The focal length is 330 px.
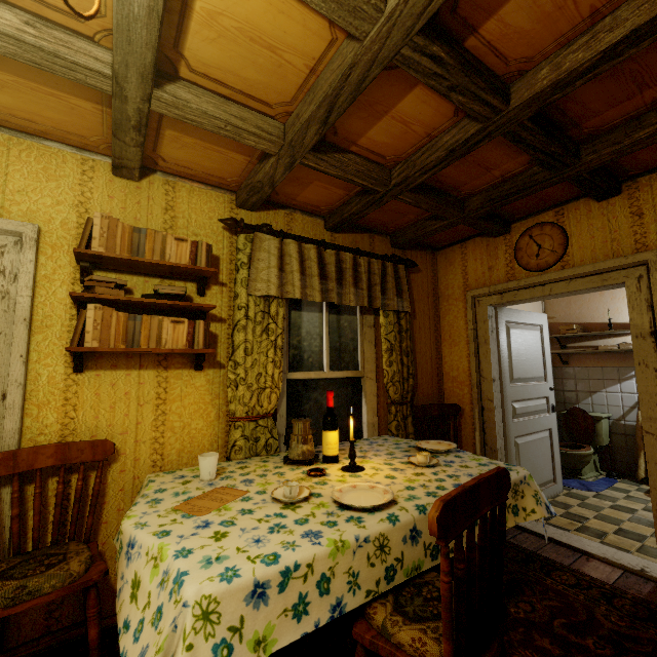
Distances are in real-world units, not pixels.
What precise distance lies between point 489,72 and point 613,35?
46 centimetres

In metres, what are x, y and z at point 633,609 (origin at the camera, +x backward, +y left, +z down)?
(-2.01, -1.87, 1.72)

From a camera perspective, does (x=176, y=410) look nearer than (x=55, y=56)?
No

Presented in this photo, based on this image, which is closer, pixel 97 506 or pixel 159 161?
pixel 97 506

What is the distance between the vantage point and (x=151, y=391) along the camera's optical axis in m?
2.19

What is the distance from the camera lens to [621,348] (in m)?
4.34

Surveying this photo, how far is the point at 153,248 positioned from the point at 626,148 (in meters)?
2.97

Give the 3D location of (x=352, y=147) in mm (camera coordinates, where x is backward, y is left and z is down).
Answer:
(-2135, -157, -1177)

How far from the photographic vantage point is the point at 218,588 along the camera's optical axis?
38.9 inches

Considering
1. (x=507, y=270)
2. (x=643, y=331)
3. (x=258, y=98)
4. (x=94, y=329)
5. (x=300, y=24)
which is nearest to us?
(x=300, y=24)

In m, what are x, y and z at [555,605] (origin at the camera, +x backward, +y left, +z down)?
(-2.06, -1.42, 1.73)

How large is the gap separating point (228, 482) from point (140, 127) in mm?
1995

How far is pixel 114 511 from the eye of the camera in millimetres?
2012

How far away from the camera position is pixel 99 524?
1.97m

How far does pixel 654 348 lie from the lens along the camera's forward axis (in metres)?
2.35

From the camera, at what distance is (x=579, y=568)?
96.2 inches

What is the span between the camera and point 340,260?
2.92m

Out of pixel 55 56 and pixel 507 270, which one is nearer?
pixel 55 56

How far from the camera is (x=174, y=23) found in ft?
4.44

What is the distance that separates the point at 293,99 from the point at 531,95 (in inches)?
46.6

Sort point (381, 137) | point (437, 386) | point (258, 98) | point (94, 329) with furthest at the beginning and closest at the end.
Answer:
point (437, 386), point (381, 137), point (94, 329), point (258, 98)

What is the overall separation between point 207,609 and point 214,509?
21.8 inches

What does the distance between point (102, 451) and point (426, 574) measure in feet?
6.03
